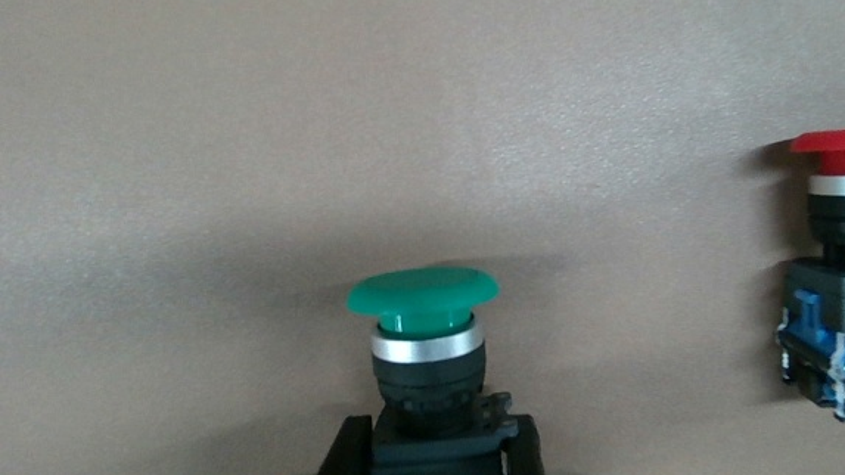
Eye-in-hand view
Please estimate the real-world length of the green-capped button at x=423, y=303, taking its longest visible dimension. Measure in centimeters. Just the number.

3.3

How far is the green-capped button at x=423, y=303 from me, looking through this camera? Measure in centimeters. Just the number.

13.5

